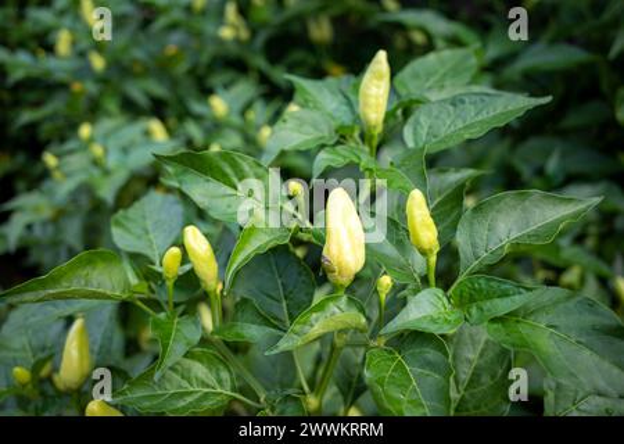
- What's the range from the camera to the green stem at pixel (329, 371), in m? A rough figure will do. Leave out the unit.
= 0.42
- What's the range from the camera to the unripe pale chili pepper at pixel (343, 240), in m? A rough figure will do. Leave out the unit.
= 0.39
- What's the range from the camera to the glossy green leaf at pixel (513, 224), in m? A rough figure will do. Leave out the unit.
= 0.40
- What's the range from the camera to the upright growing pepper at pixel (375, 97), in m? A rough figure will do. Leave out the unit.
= 0.45
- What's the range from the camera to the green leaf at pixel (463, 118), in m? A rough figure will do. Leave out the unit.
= 0.44
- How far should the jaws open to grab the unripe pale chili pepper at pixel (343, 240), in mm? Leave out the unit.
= 15
